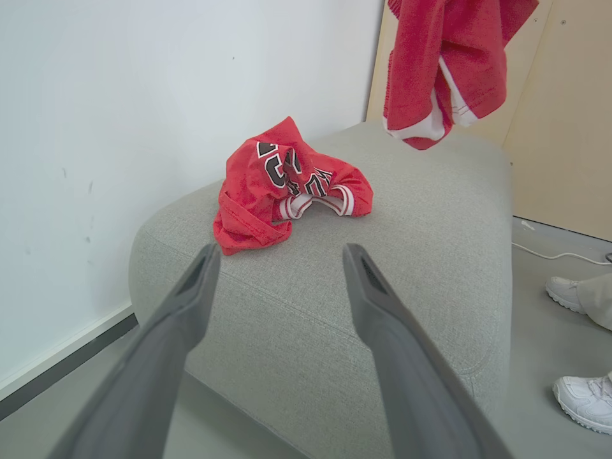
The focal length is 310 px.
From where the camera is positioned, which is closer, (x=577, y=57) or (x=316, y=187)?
(x=316, y=187)

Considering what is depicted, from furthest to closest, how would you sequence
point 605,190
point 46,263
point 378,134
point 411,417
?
point 605,190
point 378,134
point 46,263
point 411,417

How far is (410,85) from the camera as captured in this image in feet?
1.005

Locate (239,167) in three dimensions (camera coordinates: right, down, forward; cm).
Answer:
(-9.1, -8.7, 42.4)

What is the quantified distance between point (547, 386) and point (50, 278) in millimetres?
1016

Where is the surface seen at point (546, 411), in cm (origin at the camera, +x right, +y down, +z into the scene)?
(48.5, 36.7, 61.6)

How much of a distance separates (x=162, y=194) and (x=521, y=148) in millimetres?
1360

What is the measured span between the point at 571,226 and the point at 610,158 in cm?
28.9

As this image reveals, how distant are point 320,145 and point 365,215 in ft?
1.422

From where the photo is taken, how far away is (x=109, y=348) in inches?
24.00

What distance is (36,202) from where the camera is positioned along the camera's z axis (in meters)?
0.437

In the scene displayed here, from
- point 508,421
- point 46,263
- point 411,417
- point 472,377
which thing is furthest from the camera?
point 508,421

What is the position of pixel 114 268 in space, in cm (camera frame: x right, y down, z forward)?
(-39.1, 7.8, 59.4)

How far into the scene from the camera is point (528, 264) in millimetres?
1103

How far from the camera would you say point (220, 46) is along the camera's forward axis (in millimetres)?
669

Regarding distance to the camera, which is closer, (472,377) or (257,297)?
(472,377)

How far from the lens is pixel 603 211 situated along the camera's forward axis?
1.241 metres

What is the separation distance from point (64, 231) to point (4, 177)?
12.3 cm

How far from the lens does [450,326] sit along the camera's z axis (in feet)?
1.123

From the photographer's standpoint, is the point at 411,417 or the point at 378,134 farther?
the point at 378,134

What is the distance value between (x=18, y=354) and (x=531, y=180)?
171.1cm

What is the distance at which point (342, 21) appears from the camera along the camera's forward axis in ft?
3.560

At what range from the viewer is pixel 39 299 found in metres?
0.477
